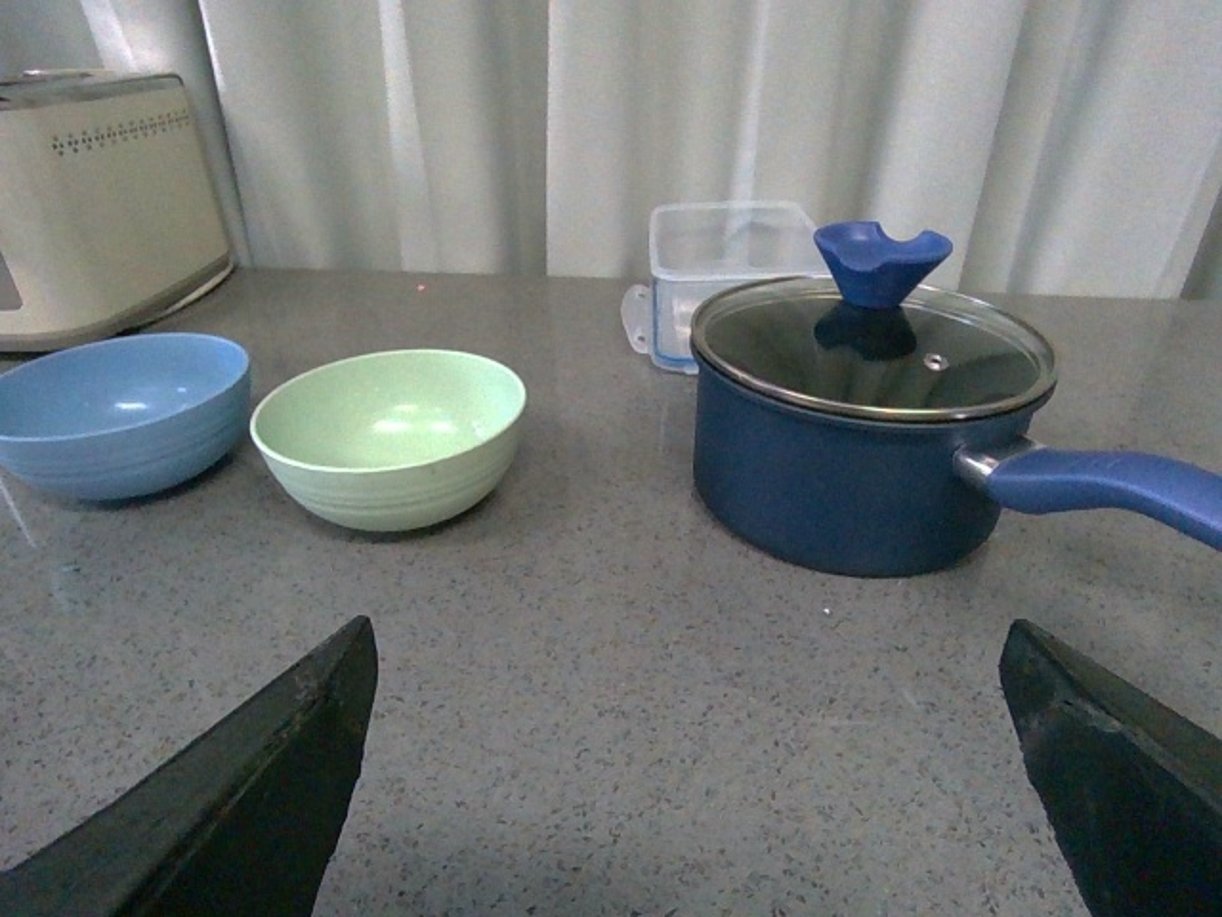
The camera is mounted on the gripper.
<question>I'm about to grab the green bowl seen at (392, 440). How wide is it? A rough figure will do.</question>
<answer>roughly 12 cm</answer>
<question>Report the depth value at the blue bowl seen at (167, 428). A rough figure will do.</question>
<answer>roughly 37 cm</answer>
<question>Distance between the long handle seen at (1028, 478) and the blue bowl seen at (167, 428) please
A rough figure will do.</question>
<answer>roughly 38 cm</answer>
